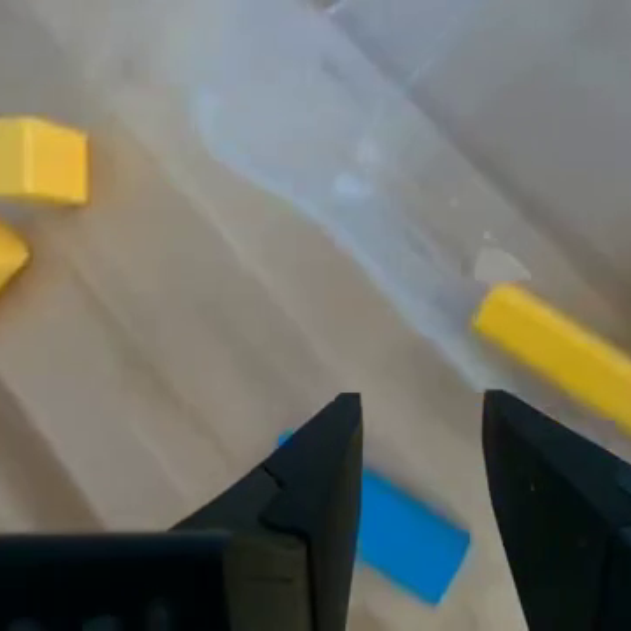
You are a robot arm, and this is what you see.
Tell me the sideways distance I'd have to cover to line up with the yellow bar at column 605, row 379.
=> The left-right offset of the yellow bar at column 605, row 379 with respect to the end effector is 0.052 metres to the right.
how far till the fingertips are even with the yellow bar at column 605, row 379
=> Along where the gripper points, the separation between its tips and the yellow bar at column 605, row 379 is 0.043 metres.
